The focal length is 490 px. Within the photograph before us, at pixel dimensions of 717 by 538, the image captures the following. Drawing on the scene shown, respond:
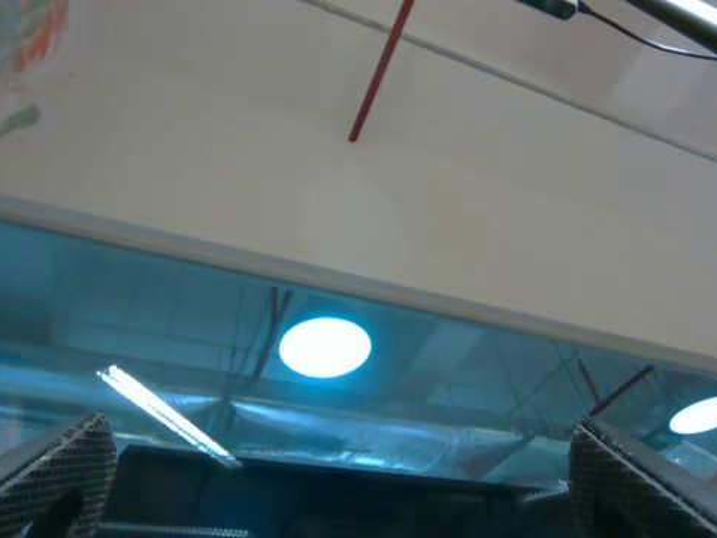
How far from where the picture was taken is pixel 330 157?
5.406 ft

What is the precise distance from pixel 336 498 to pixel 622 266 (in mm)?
2228

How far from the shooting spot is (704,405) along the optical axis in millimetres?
3233

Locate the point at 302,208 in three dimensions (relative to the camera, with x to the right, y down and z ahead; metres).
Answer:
(-0.164, -0.175, 1.404)

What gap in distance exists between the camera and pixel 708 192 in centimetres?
240.6

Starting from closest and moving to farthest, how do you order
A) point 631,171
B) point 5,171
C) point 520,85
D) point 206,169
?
point 5,171, point 206,169, point 520,85, point 631,171

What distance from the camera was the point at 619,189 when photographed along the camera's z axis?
7.451 ft

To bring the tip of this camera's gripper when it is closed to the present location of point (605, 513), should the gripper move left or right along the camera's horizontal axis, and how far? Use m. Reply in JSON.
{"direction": "right", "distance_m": 0.048}

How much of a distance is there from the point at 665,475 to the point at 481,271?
1534mm

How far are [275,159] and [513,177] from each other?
1.10 meters

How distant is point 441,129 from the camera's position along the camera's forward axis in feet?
6.43

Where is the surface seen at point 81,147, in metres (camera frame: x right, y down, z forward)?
(-0.704, -0.309, 1.192)

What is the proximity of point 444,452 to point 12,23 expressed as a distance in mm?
3077

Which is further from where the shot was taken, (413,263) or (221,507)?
(221,507)

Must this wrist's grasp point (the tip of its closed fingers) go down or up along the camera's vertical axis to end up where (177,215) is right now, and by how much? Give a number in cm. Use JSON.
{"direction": "up", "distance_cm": 16.4}

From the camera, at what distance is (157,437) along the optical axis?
8.770 ft

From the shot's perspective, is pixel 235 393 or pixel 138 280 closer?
pixel 138 280

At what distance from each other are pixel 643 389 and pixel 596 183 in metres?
1.68

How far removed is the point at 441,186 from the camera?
1833 millimetres

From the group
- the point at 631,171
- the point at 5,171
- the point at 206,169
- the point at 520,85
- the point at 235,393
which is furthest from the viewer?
the point at 235,393

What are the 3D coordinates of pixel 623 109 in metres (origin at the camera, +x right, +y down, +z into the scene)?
(1.143, -0.687, 2.139)

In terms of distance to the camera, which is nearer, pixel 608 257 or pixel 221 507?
pixel 608 257

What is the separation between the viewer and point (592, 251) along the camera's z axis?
1969mm

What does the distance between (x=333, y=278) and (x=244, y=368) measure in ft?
4.95

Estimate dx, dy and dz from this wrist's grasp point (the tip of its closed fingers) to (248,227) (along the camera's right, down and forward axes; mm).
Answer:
(-280, -140, 1154)

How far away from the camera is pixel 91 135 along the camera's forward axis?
1.23m

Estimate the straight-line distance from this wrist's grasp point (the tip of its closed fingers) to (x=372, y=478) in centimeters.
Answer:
342.4
